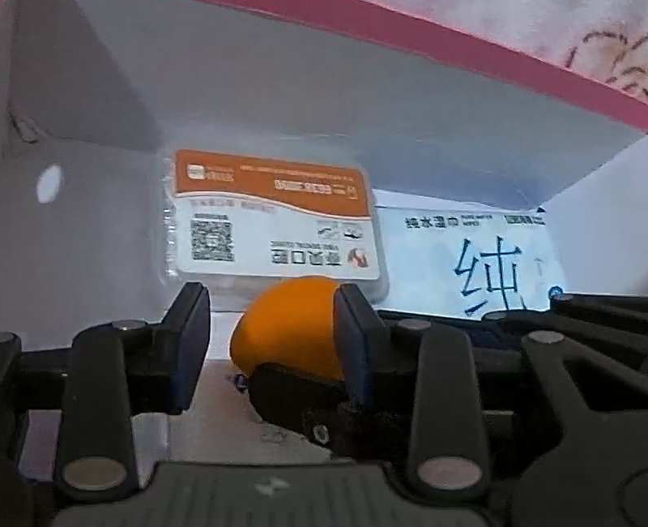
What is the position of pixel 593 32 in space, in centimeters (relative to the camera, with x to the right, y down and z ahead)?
(12.1, -9.6, 23.3)

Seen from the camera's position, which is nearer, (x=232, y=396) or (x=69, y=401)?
(x=69, y=401)

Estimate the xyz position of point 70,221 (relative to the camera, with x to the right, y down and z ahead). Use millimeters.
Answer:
(-94, -14, 212)

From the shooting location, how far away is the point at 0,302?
18.9 cm

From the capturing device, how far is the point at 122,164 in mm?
227

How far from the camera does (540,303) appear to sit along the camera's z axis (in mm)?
276

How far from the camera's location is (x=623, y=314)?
17.4 cm

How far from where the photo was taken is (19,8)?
0.151m

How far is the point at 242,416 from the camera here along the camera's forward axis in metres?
0.198

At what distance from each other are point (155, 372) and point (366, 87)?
139mm

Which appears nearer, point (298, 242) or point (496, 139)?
point (298, 242)

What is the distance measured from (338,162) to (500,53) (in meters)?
0.080

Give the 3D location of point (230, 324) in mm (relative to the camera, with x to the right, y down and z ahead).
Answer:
(-34, 23, 222)

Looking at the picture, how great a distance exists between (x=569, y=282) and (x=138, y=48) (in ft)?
0.778

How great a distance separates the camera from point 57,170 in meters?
0.215

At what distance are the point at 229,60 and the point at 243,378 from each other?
0.106m

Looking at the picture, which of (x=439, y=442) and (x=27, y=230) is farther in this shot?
(x=27, y=230)

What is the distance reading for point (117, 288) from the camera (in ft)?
0.695

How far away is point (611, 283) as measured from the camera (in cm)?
27.5

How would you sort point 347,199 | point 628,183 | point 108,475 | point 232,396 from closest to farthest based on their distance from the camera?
point 108,475 → point 232,396 → point 347,199 → point 628,183

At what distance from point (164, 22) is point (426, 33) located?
0.083 meters

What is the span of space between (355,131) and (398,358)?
0.142 meters

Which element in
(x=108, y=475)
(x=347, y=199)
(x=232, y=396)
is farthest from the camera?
(x=347, y=199)
